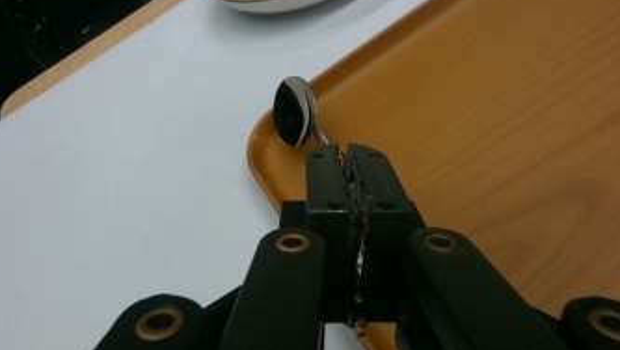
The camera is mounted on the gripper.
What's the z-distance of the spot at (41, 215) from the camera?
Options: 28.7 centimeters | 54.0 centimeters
28.7 centimeters
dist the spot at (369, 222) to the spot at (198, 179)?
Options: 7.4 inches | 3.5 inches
7.4 inches
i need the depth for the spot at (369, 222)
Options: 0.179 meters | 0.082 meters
0.082 meters
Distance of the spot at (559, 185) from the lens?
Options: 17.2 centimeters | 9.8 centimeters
17.2 centimeters
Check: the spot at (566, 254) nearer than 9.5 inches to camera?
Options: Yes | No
Yes
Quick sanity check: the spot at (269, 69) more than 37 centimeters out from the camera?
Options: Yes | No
No
